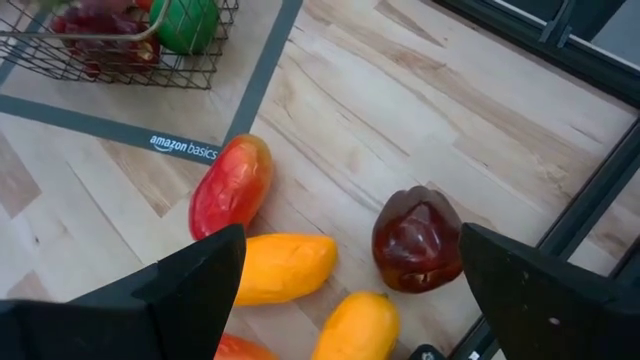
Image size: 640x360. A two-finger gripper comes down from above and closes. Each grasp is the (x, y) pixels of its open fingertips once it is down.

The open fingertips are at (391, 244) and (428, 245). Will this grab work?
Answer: No

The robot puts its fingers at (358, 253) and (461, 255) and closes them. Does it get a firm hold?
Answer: Yes

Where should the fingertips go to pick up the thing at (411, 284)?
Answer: [[360, 228], [462, 245]]

